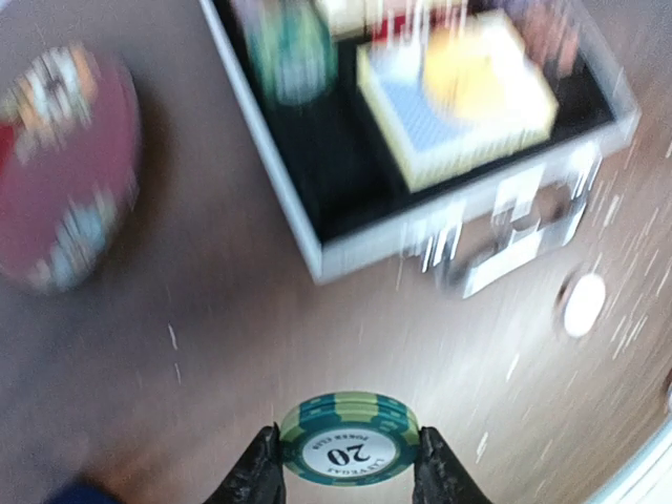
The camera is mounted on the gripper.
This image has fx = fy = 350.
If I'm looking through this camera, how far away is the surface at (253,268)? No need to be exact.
18 centimetres

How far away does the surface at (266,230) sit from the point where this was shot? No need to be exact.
18 centimetres

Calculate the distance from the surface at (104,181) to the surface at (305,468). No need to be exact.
19 centimetres

